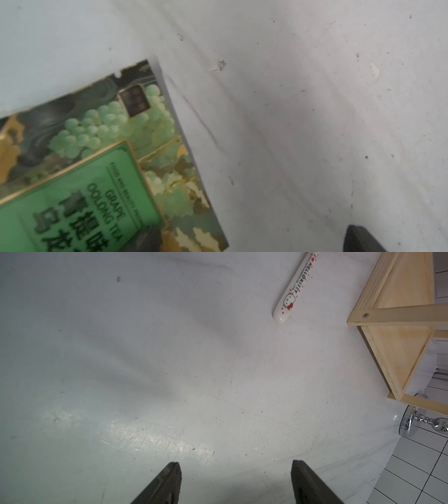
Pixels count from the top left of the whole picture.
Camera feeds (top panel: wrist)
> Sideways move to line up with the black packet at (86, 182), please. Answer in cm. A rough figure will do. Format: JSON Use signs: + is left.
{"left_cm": 6}
